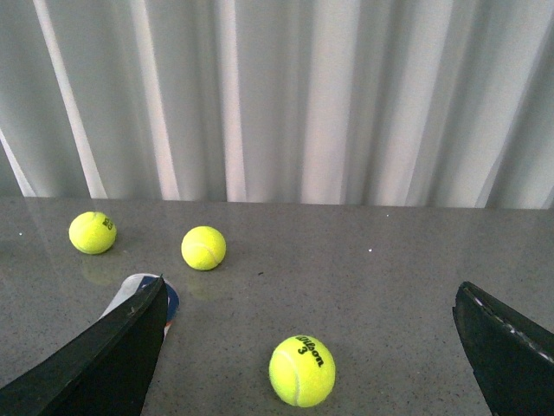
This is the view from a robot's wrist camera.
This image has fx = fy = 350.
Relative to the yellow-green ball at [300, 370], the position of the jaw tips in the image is higher.
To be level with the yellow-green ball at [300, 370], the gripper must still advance 0.132 meters.
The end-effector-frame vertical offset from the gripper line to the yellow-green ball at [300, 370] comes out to 0.224 meters down.
